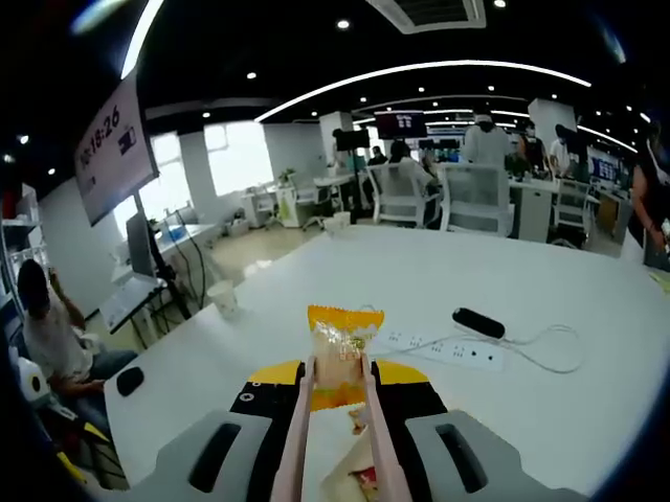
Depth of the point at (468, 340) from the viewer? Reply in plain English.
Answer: Looking through the camera, the point at (468, 340) is about 34.4 centimetres away.
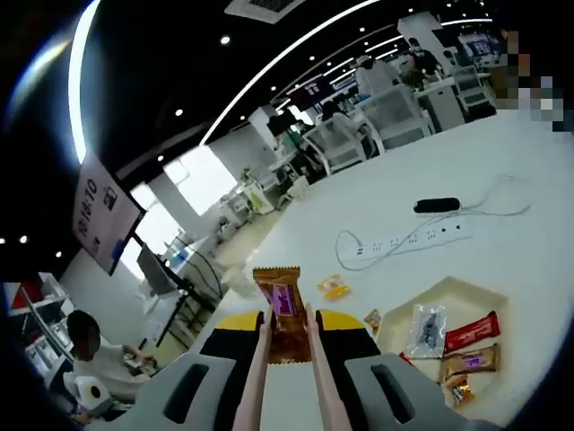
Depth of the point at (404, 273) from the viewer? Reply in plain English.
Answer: Looking through the camera, the point at (404, 273) is about 29.4 centimetres away.
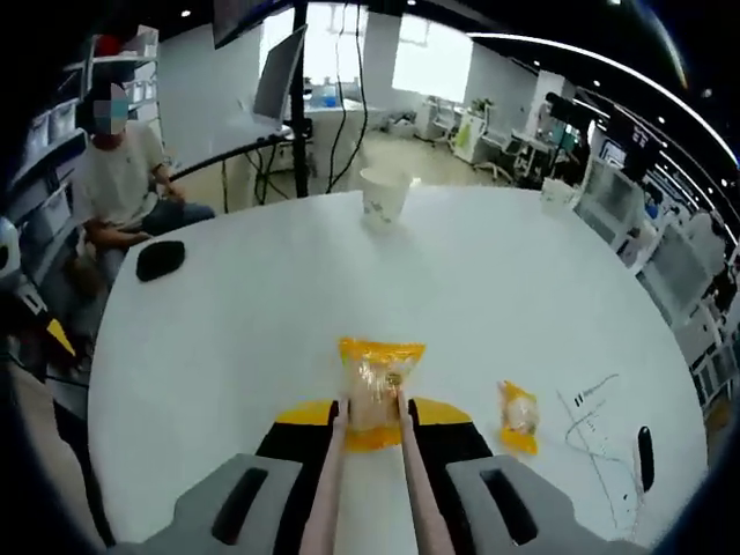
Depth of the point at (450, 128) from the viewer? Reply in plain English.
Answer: Looking through the camera, the point at (450, 128) is about 328.1 centimetres away.
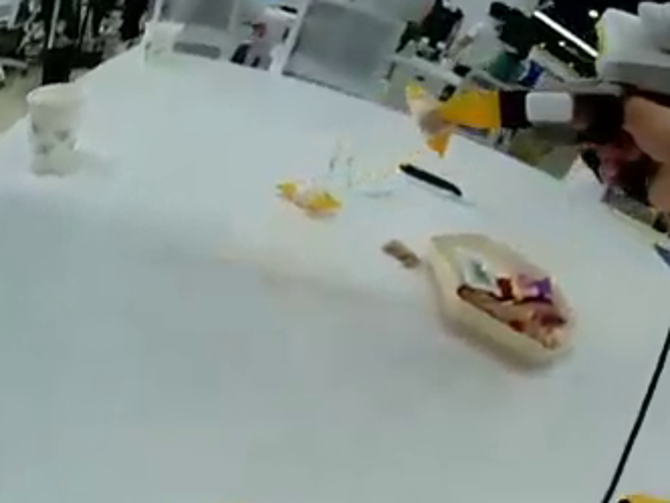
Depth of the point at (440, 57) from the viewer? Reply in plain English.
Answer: Looking through the camera, the point at (440, 57) is about 380.1 centimetres away.
